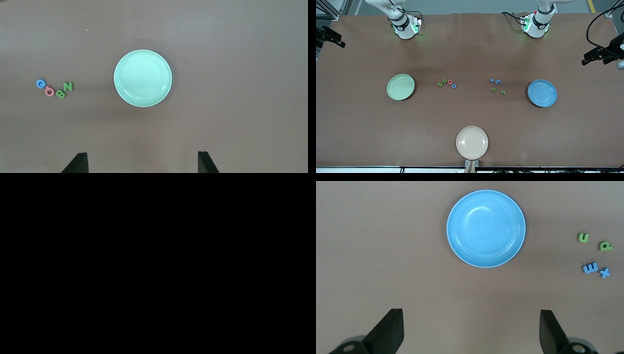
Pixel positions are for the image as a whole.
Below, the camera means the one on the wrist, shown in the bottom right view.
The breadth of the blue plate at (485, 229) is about 0.20m.
